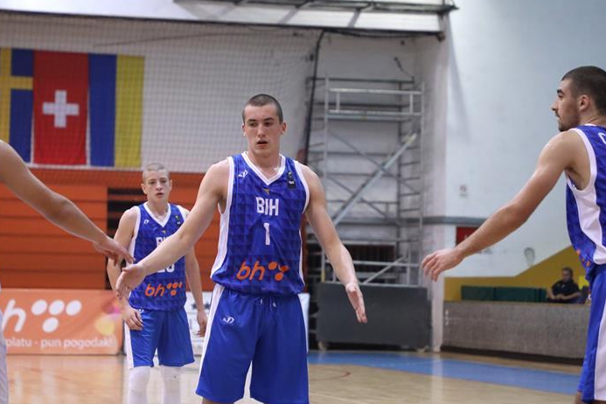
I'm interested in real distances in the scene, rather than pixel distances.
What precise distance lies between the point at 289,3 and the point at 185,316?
14037 millimetres

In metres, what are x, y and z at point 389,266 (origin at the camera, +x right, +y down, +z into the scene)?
(1.93, 1.44, 23.00)

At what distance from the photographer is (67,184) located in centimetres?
2183

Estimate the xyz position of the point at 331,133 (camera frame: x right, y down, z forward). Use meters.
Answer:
(0.66, -1.58, 23.69)

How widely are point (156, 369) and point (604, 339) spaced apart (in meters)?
13.0

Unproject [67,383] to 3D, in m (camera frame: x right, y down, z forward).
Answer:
(-3.18, 2.45, 13.76)

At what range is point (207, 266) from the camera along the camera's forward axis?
75.0 ft

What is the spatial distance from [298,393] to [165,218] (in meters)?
3.43

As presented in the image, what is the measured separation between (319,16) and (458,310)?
7061 millimetres

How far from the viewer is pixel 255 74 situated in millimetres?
23344

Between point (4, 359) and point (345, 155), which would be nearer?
point (4, 359)

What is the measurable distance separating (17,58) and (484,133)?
406 inches

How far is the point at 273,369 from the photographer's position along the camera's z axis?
5269mm

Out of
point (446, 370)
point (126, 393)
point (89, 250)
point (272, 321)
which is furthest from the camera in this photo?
point (89, 250)

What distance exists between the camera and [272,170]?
554 cm

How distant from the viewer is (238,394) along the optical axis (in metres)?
5.22

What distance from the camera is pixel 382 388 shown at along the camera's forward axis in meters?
14.3

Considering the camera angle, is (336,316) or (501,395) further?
(336,316)

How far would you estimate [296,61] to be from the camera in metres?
23.7

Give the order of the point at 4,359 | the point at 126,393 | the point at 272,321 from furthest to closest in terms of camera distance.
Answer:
1. the point at 126,393
2. the point at 272,321
3. the point at 4,359

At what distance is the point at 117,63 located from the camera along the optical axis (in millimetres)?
22642

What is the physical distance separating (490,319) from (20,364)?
957cm
